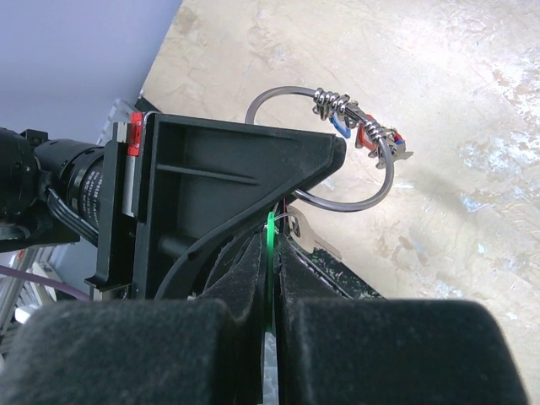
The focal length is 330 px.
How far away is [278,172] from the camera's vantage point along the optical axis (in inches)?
5.46

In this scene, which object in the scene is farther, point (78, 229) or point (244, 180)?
point (78, 229)

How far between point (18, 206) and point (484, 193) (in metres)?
0.392

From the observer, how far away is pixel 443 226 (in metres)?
0.359

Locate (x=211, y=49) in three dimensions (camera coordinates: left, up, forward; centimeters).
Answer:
(10.2, 25.1, 52.5)

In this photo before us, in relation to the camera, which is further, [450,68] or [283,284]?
[450,68]

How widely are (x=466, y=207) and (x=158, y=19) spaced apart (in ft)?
1.878

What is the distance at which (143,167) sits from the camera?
15.0cm

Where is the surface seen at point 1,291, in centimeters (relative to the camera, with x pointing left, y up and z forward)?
(73.9, -22.8, 88.2)

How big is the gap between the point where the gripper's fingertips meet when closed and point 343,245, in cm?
28.0

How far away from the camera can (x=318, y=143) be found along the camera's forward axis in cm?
13.0

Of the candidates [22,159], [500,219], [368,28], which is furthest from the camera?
[368,28]

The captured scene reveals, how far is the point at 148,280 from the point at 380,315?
0.147 m

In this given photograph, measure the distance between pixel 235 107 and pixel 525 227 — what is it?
0.392m

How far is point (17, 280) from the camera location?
2.674 ft

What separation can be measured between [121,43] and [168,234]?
54.0 cm

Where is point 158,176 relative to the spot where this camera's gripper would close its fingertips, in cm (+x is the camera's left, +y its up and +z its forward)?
(5.3, 3.0, 0.2)

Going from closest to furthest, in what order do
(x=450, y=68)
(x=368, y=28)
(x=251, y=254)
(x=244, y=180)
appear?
1. (x=251, y=254)
2. (x=244, y=180)
3. (x=450, y=68)
4. (x=368, y=28)

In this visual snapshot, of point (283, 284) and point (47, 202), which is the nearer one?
point (283, 284)

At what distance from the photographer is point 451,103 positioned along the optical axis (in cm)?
35.8

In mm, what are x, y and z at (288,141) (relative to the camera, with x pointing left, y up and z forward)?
(-5, 27, 136)

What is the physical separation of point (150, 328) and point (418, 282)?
38.7 centimetres

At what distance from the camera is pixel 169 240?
0.522 feet

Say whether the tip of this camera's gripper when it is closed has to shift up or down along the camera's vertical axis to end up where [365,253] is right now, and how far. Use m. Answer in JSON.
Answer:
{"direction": "down", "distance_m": 0.041}

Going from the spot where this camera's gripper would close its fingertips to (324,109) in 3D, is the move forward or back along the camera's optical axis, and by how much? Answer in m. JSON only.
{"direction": "forward", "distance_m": 0.049}

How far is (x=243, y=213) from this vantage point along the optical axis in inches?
5.70

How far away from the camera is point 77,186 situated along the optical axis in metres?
0.183
